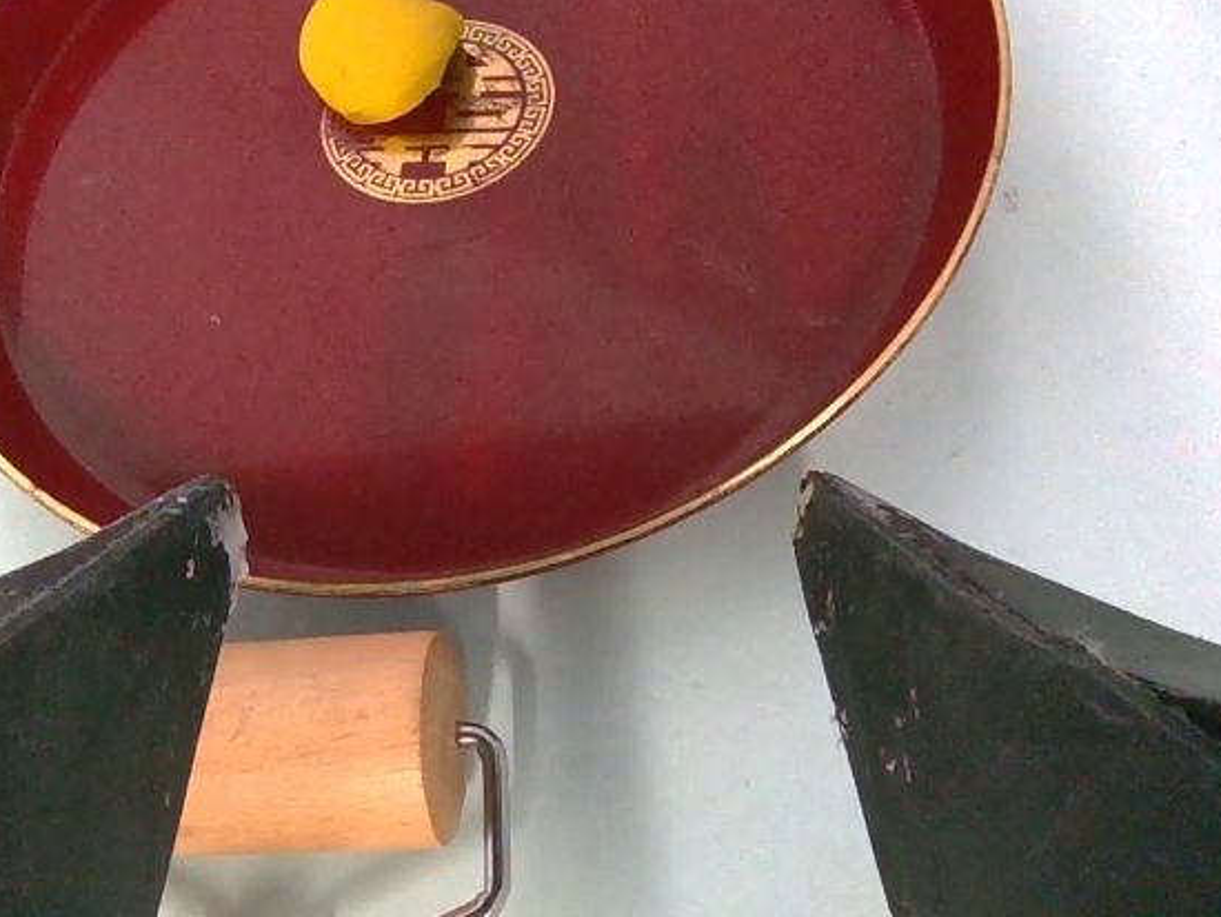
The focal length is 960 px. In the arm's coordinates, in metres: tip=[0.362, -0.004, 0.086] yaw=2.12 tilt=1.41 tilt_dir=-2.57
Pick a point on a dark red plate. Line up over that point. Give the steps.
Dark red plate: at (491, 318)
Where the gripper would land: (569, 627)
Gap right in the image ≈ -0.017 m
Gap up in the image ≈ 0.079 m
Image right, in the arm's axes = (cos(yaw), sin(yaw)) = (cos(2.12), sin(2.12)) = (-0.522, 0.853)
Image up, in the arm's axes = (-sin(yaw), cos(yaw)) = (-0.853, -0.522)
Move = gap right × image right + gap up × image up = -0.017 × (-0.522, 0.853) + 0.079 × (-0.853, -0.522) = (-0.059, -0.056) m
New position = tip + move = (0.362, -0.004) + (-0.059, -0.056) = (0.303, -0.060) m
Length of the move = √((-0.059)² + (-0.056)²) = 0.081 m
Lined up before moving (within 0.02 m)? 0.081 ≥ 0.02, so no
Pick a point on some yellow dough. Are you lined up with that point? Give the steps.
Yellow dough: at (380, 29)
Where the gripper would land: (569, 627)
Gap right in the image ≈ -0.046 m
Gap up in the image ≈ 0.166 m
Image right, in the arm's axes = (cos(yaw), sin(yaw)) = (cos(2.12), sin(2.12)) = (-0.522, 0.853)
Image up, in the arm's axes = (-sin(yaw), cos(yaw)) = (-0.853, -0.522)
Move = gap right × image right + gap up × image up = -0.046 × (-0.522, 0.853) + 0.166 × (-0.853, -0.522) = (-0.118, -0.126) m
New position = tip + move = (0.362, -0.004) + (-0.118, -0.126) = (0.244, -0.130) m
Length of the move = √((-0.118)² + (-0.126)²) = 0.173 m
Lined up (within 0.02 m)? 0.173 ≥ 0.02, so no
